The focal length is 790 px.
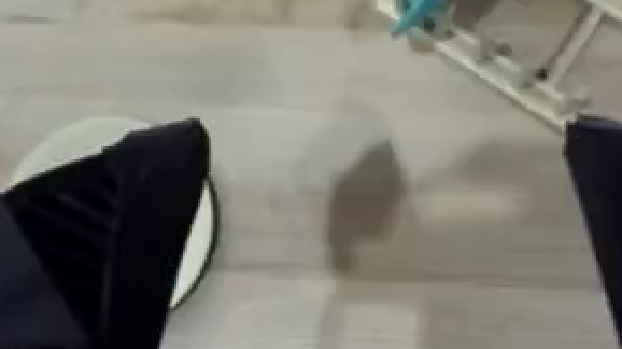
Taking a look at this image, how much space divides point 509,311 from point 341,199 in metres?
0.105

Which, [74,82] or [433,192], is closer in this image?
[433,192]

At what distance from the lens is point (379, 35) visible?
43.1 centimetres

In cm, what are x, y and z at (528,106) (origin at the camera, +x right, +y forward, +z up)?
(11.5, 40.7, 3.6)

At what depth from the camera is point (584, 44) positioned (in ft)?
1.353

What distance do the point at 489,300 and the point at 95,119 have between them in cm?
23.6

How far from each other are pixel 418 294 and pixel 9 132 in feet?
0.797

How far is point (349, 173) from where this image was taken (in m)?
0.429

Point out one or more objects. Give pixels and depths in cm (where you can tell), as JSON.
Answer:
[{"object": "cream-yellow plate", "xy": [80, 141]}, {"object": "dish rack", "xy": [547, 20], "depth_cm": 41.8}]

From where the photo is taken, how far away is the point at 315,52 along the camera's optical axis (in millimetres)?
435

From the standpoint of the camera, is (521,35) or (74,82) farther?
(74,82)

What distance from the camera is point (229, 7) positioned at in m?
0.444

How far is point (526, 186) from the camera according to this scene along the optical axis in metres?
0.415

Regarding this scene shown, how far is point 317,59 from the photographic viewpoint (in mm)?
435

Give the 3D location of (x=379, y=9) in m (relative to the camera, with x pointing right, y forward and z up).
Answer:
(0.037, 0.418, 0.089)

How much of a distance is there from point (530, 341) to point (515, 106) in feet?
0.402

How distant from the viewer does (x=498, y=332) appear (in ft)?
1.356
